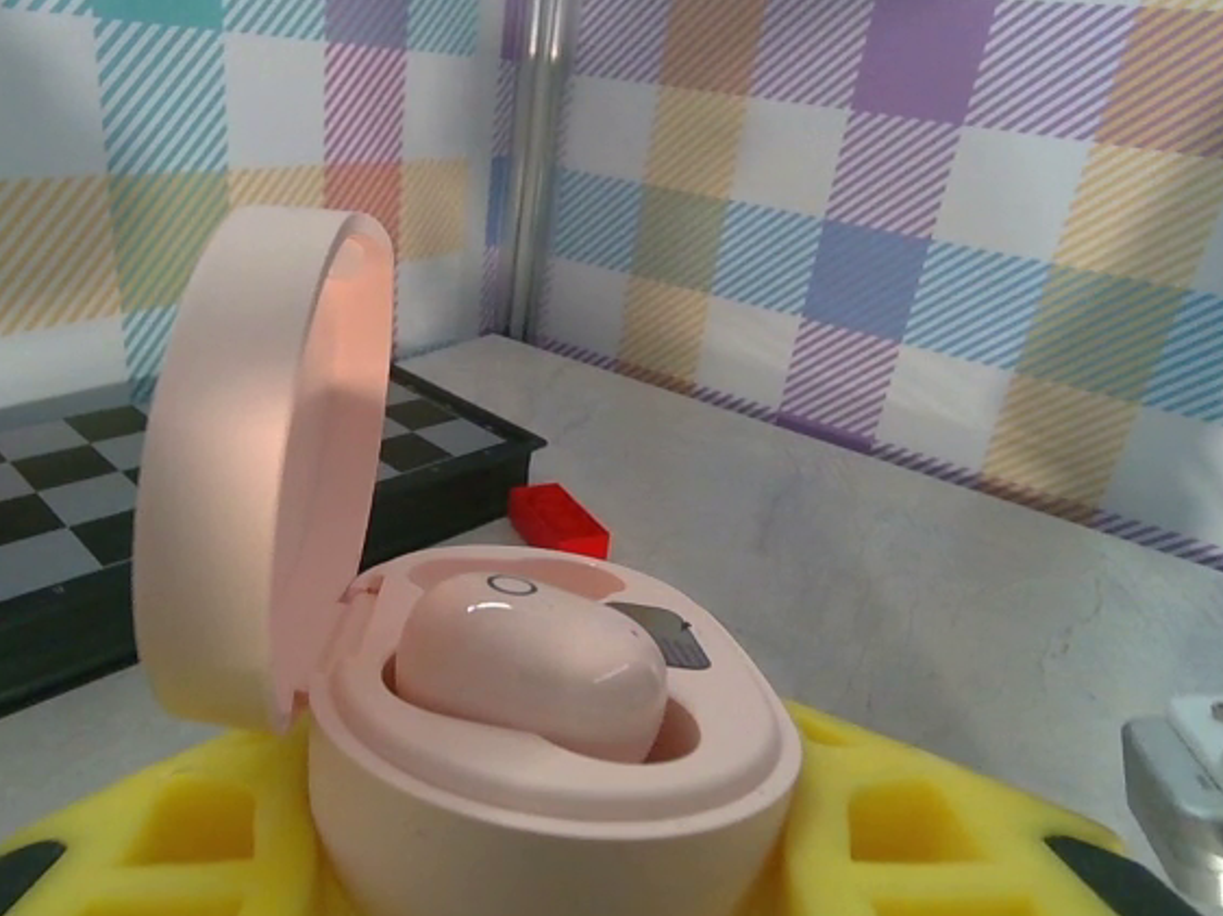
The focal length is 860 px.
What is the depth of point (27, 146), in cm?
47.4
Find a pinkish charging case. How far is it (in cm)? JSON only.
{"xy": [471, 834], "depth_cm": 5.2}
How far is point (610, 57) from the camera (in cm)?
79.4
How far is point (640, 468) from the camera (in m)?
0.61
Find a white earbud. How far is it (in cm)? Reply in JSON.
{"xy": [499, 649], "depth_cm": 6.1}
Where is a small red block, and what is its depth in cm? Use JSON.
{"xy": [551, 523], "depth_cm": 47.7}
